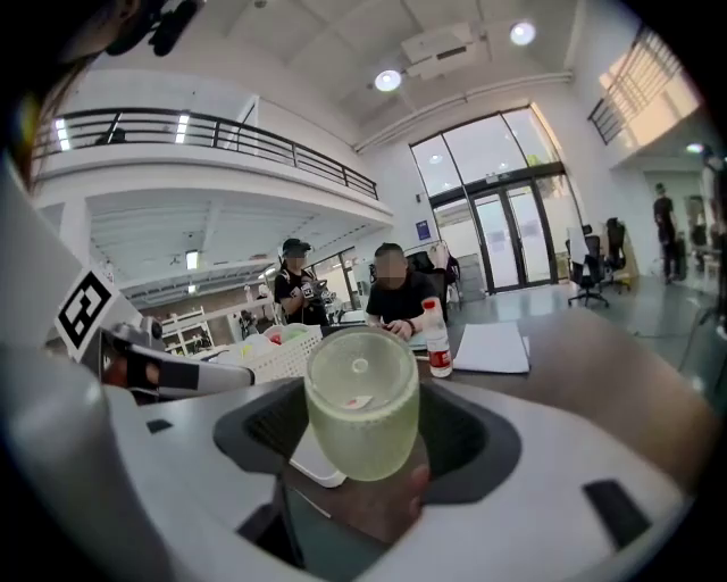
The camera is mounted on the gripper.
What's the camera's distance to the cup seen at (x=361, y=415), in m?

Around 0.066 meters.

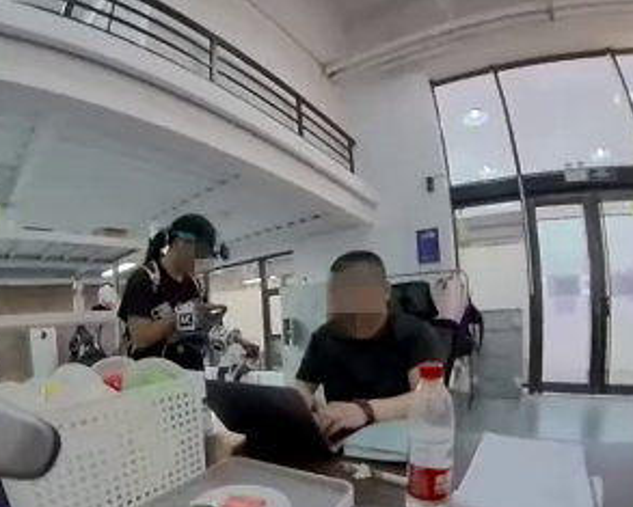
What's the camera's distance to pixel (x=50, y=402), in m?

Around 0.341 meters.

